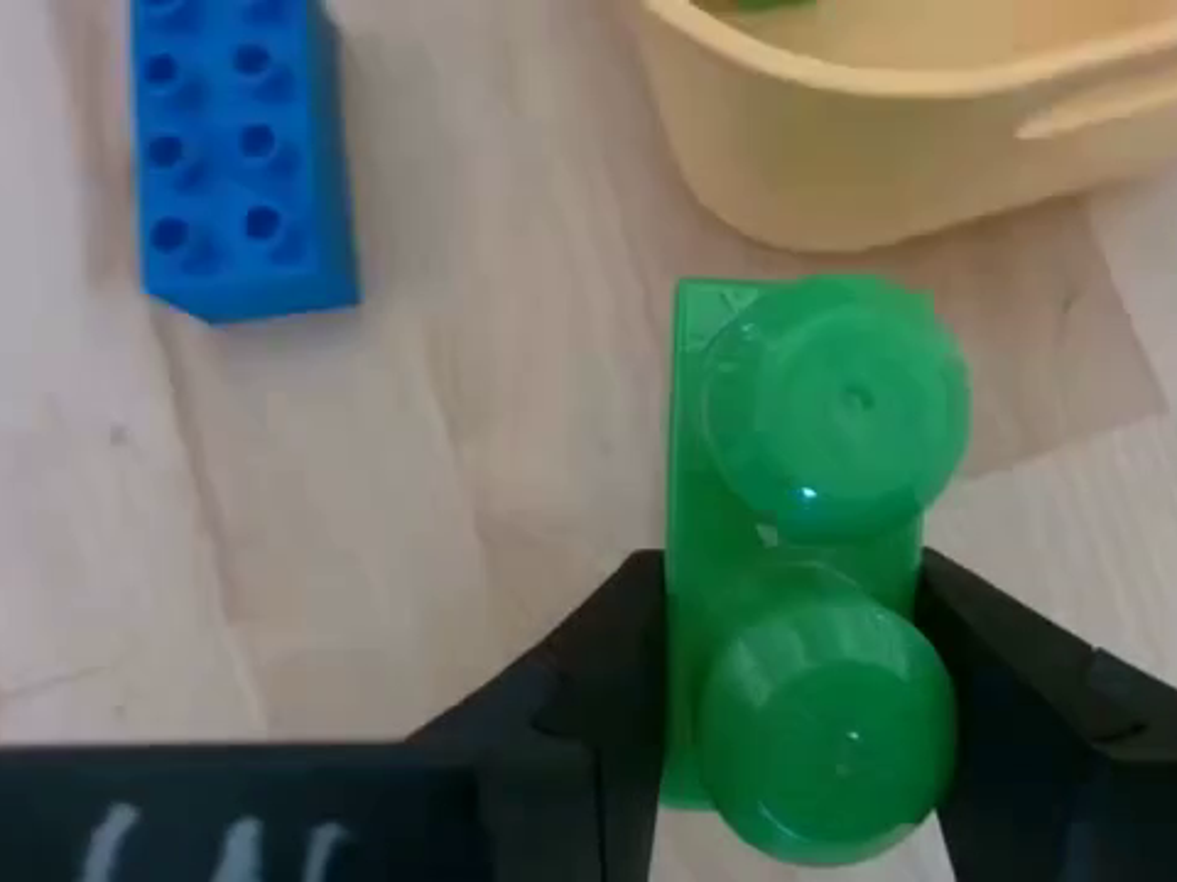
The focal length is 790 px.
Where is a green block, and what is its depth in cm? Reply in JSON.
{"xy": [822, 393], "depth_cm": 7.8}
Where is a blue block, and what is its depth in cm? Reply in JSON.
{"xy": [243, 187], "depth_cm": 13.7}
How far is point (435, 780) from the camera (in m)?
0.034
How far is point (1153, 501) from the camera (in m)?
0.151
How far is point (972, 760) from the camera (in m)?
0.078
